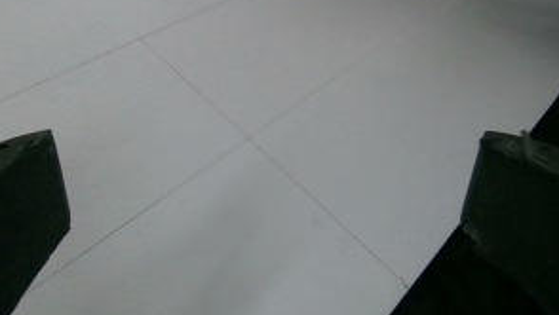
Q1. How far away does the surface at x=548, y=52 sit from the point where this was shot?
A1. Looks like 34.9 cm.

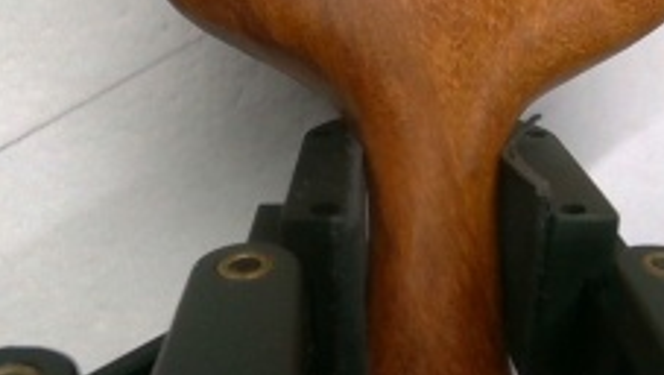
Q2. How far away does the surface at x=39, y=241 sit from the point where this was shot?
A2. Looks like 12.4 cm.

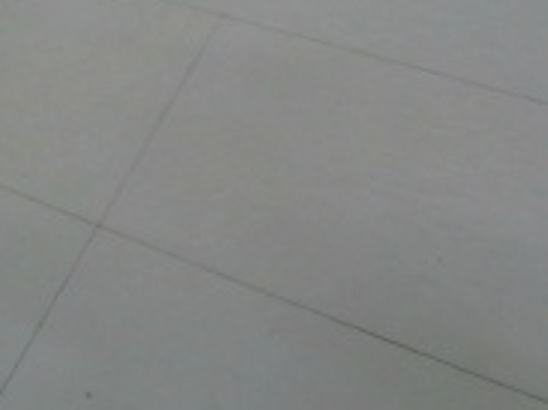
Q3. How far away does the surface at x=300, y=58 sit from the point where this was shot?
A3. Looks like 23.0 cm.

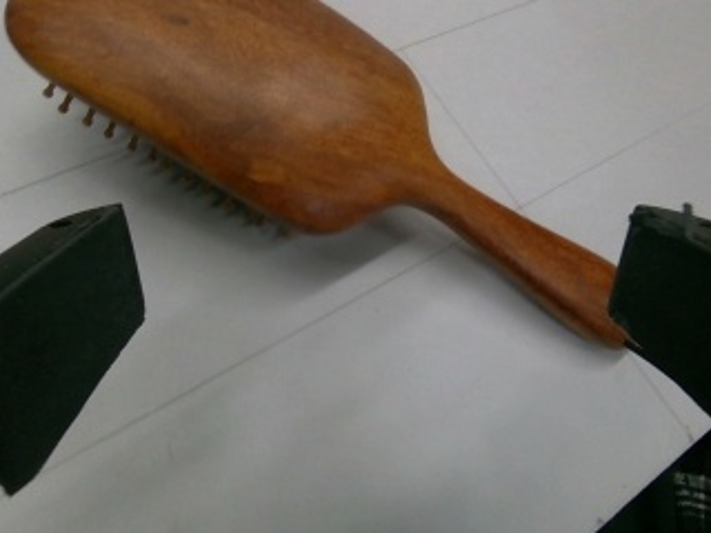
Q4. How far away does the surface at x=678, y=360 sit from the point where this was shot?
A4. Looks like 7.9 cm.

